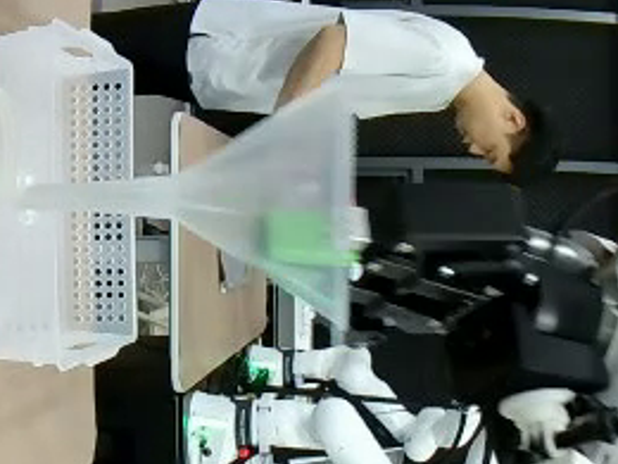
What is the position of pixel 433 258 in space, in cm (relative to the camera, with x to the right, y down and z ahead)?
(5.4, 1.1, 37.2)

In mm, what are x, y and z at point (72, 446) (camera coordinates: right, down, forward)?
(-250, 221, 860)

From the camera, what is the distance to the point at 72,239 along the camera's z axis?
33.89 inches

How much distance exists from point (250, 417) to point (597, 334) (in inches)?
63.00

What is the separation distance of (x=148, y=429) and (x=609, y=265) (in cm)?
160.0

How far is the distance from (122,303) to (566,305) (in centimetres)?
56.9

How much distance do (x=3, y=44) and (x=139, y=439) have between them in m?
1.370

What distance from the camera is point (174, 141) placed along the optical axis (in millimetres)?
1830

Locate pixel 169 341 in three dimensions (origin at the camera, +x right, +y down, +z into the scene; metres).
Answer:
(-0.298, 0.231, 1.816)

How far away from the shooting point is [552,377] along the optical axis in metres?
0.380

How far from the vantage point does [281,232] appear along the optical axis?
0.345m

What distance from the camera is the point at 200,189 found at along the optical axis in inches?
13.59

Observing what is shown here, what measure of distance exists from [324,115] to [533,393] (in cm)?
16.5

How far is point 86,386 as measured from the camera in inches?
35.78

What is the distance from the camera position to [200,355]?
198.9cm

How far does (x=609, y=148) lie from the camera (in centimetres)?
465.7

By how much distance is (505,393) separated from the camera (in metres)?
0.394
